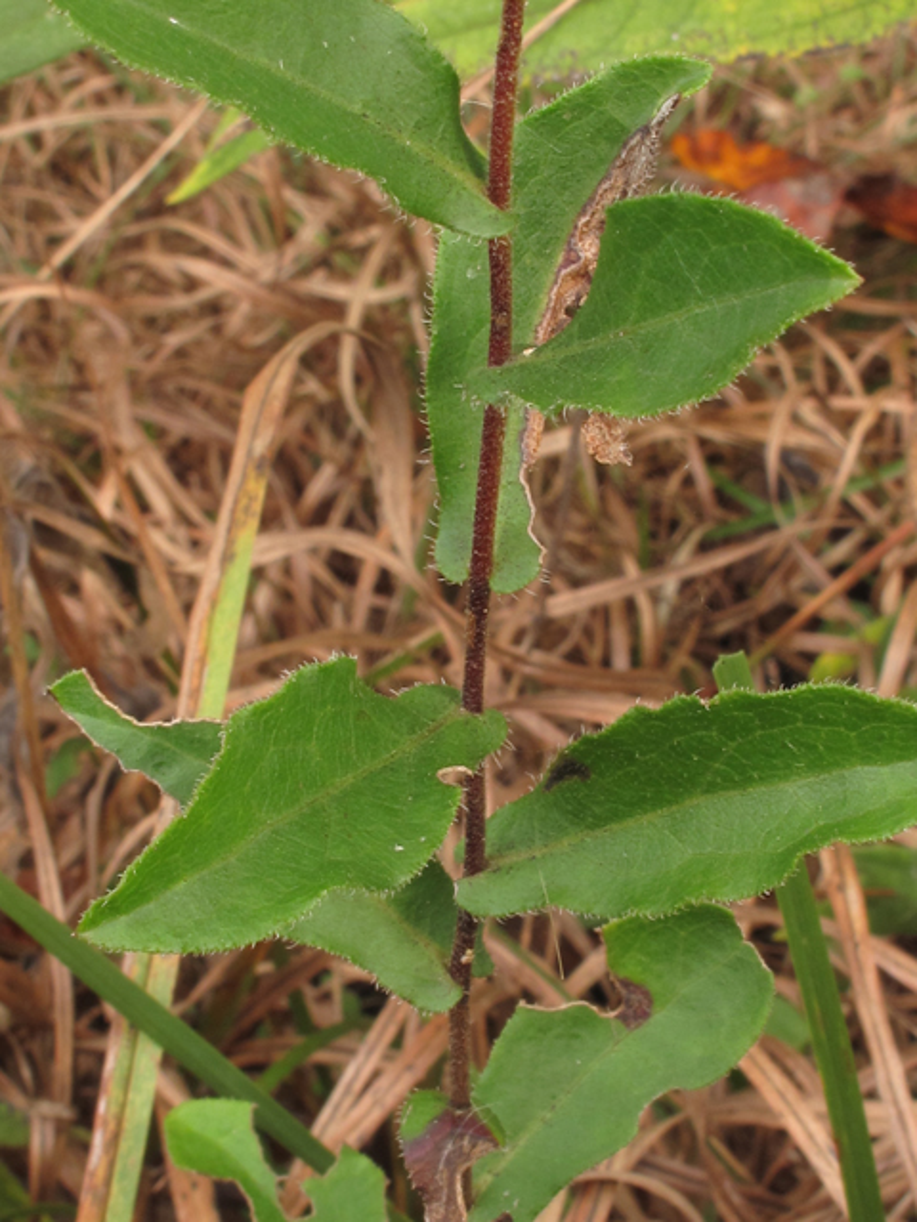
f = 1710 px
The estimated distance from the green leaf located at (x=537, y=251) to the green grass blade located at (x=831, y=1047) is 9.9 cm.
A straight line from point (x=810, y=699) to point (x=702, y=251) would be 4.3 cm long.
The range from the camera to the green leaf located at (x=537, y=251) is 16.7 cm.
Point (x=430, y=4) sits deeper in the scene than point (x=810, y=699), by 10.7 cm.
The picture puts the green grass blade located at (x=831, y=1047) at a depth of 20.0 cm.
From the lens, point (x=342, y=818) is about 15.1 cm away.
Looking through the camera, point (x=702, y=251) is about 14.5 cm away.
